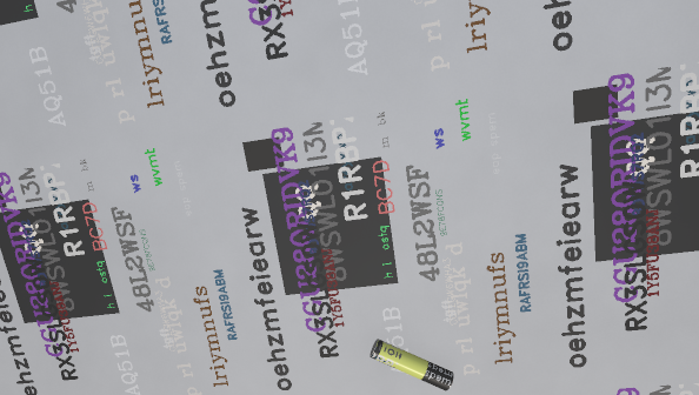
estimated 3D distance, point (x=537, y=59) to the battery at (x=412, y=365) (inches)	6
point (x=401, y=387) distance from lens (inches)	10
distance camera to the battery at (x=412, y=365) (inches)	9
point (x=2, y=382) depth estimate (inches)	11
